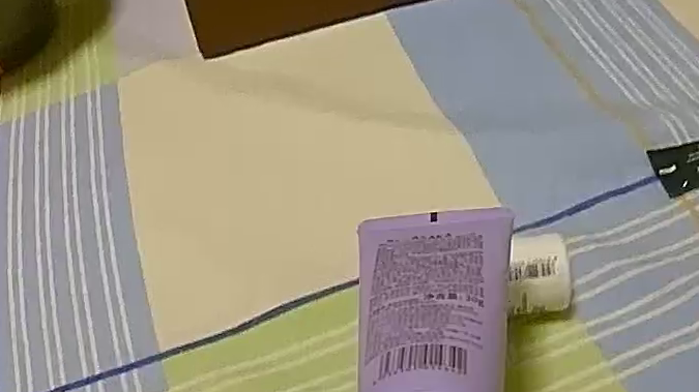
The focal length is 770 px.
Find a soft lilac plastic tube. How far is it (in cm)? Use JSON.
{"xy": [433, 271], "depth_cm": 18.2}
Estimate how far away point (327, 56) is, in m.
0.376
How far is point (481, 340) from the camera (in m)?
0.160
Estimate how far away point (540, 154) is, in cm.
32.9
